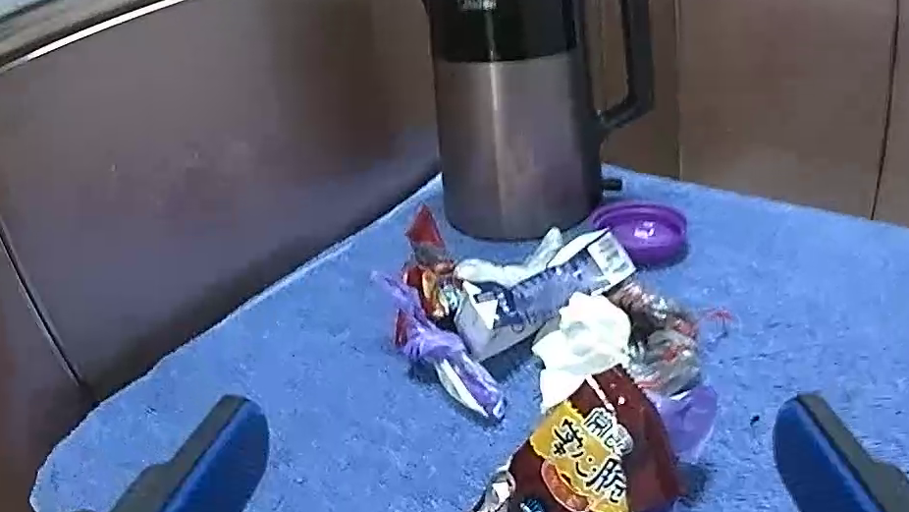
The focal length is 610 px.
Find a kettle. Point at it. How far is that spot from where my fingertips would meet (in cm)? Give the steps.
Where the fingertips would meet: pixel (521, 380), depth ≈ 13.1 cm
Kettle: pixel (521, 130), depth ≈ 49.8 cm
Forward = object depth - fingertip depth = 49.8 - 13.1 = 36.7 cm
Right of the fingertips ≈ -0.1 cm
Down from the fingertips ≈ -11.1 cm
Distance = √(forward² + right² + down²) = √(36.7² + (-0.1)² + (-11.1)²) = 38.3 cm
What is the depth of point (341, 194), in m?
0.59
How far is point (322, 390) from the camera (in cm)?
38.7
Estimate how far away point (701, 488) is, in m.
0.29
